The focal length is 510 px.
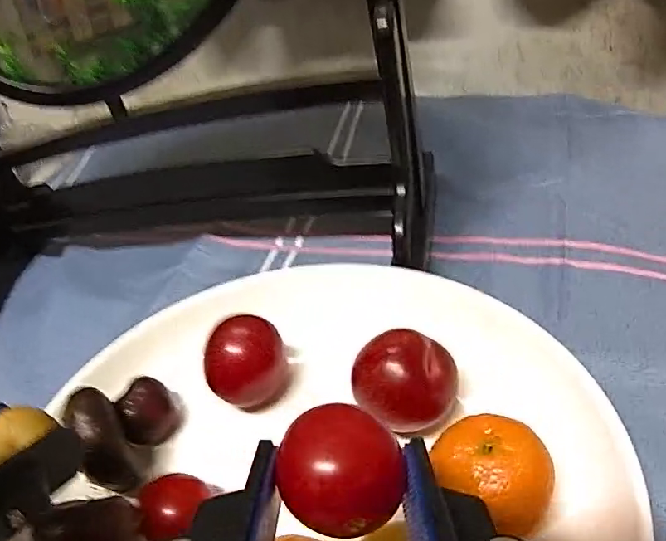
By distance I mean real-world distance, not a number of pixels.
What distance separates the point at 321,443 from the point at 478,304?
0.411 ft

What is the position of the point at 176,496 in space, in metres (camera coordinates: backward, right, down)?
(-0.167, -0.058, 0.081)

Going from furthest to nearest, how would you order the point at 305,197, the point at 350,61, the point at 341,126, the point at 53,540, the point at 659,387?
1. the point at 350,61
2. the point at 341,126
3. the point at 305,197
4. the point at 659,387
5. the point at 53,540

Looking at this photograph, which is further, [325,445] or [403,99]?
[403,99]

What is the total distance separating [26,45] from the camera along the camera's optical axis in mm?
263

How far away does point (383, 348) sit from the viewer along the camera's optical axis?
0.612ft

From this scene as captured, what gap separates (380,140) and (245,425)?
10.20 inches

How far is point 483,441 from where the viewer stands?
148mm

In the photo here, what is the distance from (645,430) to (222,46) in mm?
998

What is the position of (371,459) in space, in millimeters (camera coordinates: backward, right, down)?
(-100, 8, 39)

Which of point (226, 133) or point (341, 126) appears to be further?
point (226, 133)

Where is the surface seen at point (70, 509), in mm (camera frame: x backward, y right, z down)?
(-141, -90, 78)

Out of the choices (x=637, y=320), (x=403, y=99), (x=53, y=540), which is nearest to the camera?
(x=53, y=540)

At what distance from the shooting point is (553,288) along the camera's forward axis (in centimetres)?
23.6

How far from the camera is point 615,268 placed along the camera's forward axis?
0.767 feet

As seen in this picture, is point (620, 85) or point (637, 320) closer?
point (637, 320)

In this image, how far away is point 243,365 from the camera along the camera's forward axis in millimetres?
208

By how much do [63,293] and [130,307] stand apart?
77 millimetres

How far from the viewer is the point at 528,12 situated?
732 mm

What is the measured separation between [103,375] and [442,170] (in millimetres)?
250

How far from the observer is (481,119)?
38.6 cm

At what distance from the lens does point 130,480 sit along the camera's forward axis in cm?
19.1

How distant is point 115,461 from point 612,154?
0.345 meters
